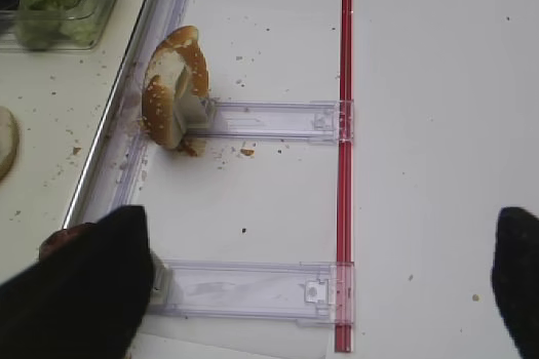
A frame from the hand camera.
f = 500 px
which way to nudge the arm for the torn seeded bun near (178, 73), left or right The answer is left.
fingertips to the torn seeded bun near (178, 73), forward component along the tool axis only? Still 8.9 in.
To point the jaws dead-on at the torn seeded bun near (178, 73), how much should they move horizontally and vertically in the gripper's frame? It's 3.8 in to the left and 1.2 in down.
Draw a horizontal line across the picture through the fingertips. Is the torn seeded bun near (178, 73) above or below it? The torn seeded bun near (178, 73) appears above the fingertips in the picture.
